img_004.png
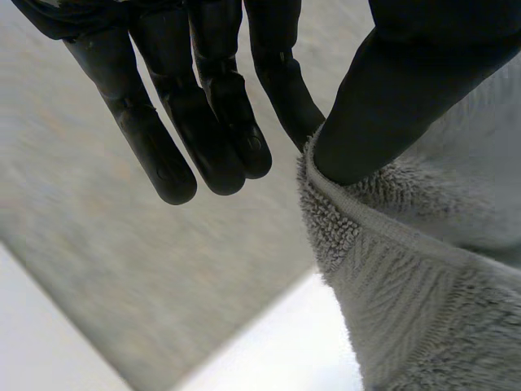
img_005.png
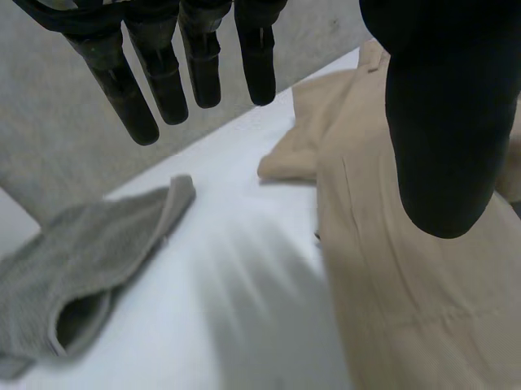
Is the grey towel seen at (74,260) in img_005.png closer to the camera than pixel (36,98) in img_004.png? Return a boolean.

true

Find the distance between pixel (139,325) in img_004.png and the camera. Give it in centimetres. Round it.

roughly 67 centimeters

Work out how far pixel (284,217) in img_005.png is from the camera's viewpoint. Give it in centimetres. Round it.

roughly 32 centimeters

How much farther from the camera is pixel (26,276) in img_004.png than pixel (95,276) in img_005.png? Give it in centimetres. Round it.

30 centimeters

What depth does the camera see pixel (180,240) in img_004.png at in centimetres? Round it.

roughly 69 centimeters

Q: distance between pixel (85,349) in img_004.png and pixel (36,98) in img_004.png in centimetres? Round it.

roughly 51 centimeters

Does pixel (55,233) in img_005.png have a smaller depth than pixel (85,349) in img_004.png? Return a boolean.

true

